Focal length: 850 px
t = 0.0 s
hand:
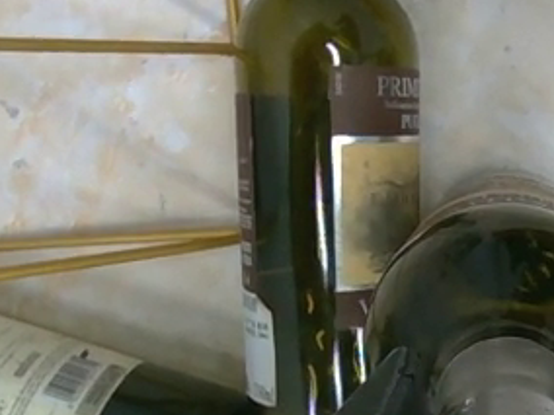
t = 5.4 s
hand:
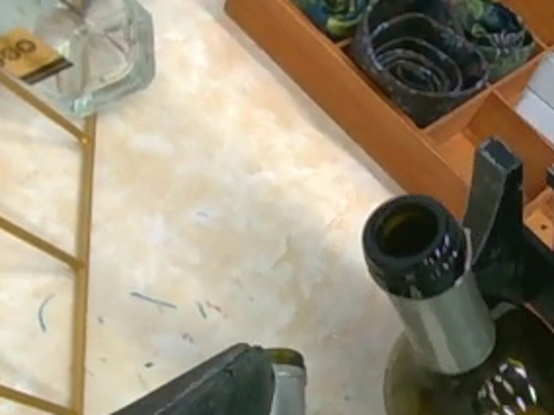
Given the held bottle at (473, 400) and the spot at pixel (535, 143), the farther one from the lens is the spot at pixel (535, 143).
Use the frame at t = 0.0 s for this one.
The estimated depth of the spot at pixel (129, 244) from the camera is 43.1 cm.
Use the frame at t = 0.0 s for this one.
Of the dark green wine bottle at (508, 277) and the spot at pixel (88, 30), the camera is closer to the dark green wine bottle at (508, 277).
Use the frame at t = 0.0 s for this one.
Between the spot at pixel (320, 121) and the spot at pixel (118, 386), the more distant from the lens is the spot at pixel (118, 386).
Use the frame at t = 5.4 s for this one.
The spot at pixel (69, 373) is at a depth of 46.6 cm.
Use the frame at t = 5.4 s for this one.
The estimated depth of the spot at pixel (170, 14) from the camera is 62.8 cm.
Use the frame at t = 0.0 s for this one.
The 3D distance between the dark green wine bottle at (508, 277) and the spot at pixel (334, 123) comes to 14.6 cm.
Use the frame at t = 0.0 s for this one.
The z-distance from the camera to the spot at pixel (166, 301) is 42.9 cm.
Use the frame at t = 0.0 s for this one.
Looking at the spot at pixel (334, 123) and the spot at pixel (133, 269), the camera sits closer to the spot at pixel (334, 123).
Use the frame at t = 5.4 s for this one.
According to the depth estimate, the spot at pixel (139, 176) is 54.5 cm from the camera.
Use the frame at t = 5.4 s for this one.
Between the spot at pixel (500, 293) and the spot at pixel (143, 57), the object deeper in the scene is the spot at pixel (143, 57).
